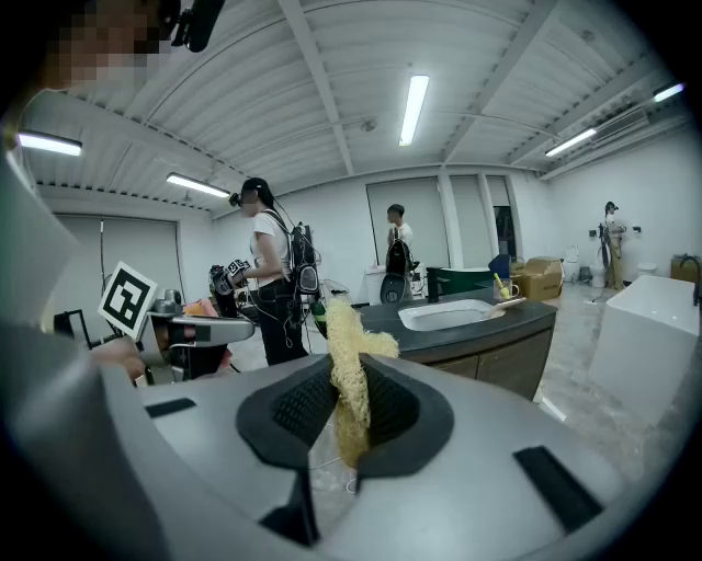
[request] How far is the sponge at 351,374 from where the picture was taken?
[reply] 9 cm
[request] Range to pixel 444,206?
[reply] 315 cm
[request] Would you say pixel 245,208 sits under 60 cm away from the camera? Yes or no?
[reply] no
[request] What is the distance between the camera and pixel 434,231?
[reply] 329 cm
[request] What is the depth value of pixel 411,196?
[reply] 329 cm
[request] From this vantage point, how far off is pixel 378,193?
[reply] 336 cm
